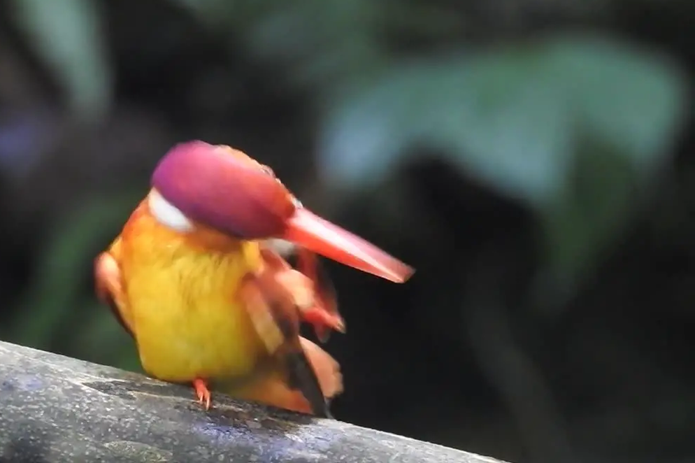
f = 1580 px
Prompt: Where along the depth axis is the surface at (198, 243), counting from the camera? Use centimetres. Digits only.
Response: 34.6

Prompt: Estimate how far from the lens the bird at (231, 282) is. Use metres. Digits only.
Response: 0.349

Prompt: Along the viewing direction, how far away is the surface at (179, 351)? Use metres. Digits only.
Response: 0.355

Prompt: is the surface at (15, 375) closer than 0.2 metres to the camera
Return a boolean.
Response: False

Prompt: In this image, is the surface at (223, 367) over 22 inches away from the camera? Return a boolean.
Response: False

